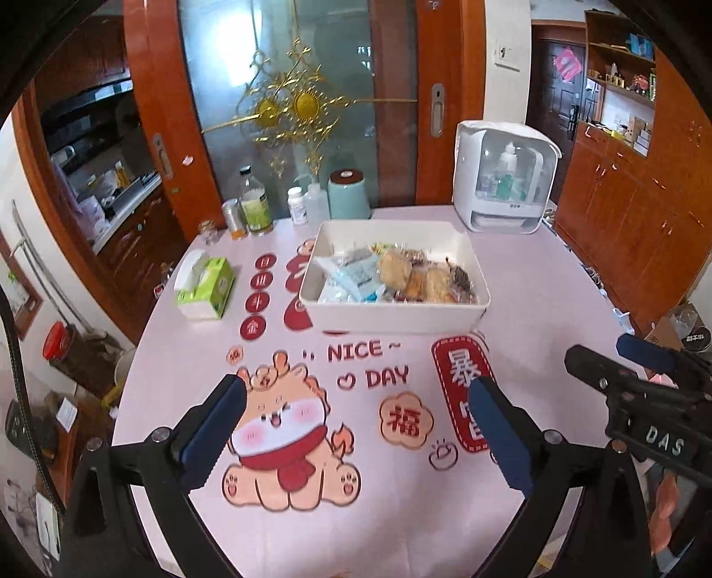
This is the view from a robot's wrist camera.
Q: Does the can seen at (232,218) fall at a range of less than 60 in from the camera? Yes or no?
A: Yes
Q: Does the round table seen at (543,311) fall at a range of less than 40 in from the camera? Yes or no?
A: Yes
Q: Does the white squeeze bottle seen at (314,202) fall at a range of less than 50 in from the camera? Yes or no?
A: Yes
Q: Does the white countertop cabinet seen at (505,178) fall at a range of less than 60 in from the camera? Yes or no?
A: Yes
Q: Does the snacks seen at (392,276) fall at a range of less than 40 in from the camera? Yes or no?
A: Yes
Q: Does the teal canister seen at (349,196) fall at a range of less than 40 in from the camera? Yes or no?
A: Yes
